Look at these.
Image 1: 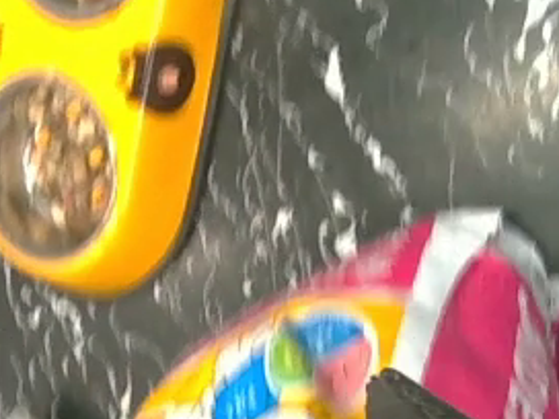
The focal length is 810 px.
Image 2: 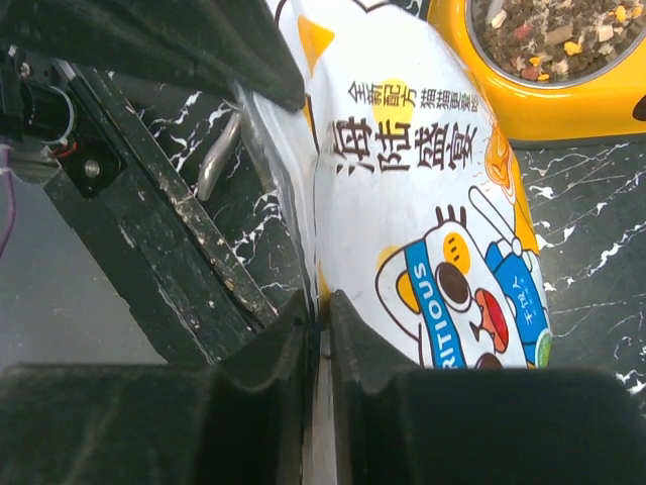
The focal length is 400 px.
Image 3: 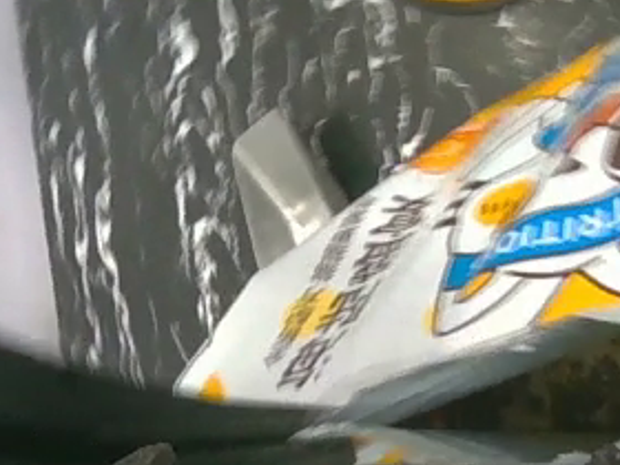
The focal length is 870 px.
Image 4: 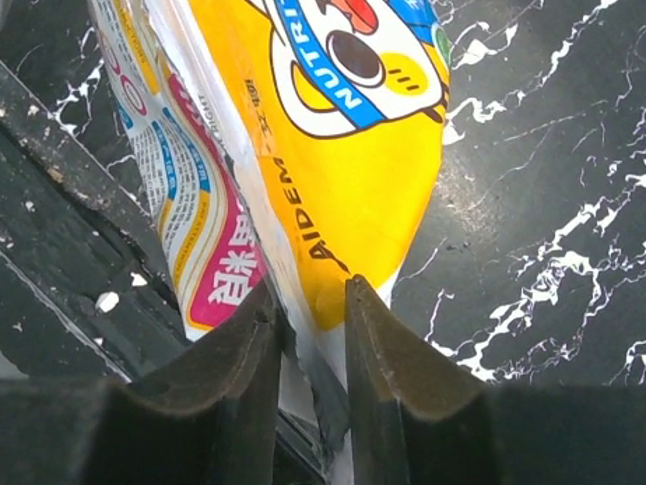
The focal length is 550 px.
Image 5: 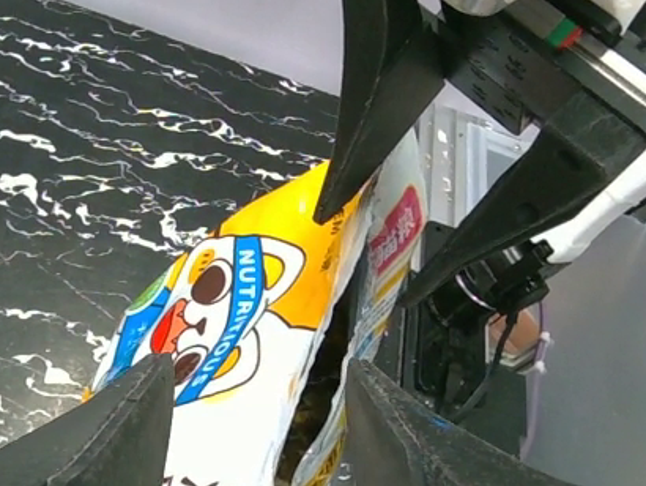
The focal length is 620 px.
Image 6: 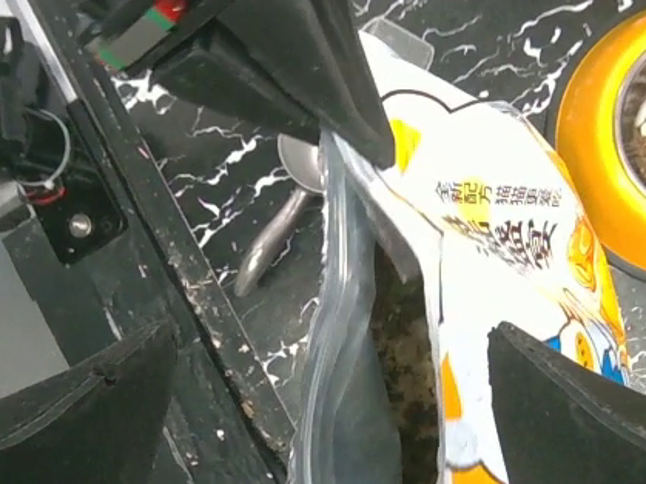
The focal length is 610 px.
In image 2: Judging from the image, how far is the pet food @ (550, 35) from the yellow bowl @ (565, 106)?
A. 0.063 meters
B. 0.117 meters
A
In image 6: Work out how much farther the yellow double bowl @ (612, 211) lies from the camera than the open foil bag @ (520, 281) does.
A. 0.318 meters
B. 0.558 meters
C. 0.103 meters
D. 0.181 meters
D
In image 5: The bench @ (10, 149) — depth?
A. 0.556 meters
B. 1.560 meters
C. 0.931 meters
A
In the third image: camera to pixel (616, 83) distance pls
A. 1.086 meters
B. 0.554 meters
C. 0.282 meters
C
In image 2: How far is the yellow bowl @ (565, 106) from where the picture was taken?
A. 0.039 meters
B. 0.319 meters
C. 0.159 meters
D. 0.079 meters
B
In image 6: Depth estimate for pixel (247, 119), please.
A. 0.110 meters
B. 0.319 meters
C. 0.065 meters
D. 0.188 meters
D
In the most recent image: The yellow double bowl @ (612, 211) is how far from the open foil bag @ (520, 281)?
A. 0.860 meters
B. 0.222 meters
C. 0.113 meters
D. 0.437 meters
B
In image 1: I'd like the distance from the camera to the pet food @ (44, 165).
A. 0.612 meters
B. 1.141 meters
A
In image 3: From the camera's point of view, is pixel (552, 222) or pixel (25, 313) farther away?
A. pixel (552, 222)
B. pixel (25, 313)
B
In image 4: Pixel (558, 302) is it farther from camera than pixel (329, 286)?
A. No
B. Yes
B
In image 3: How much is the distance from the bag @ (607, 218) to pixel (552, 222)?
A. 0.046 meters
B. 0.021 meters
B
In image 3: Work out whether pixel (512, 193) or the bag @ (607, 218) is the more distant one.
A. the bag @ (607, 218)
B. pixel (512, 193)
B
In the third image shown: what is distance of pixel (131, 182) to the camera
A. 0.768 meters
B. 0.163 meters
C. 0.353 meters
A
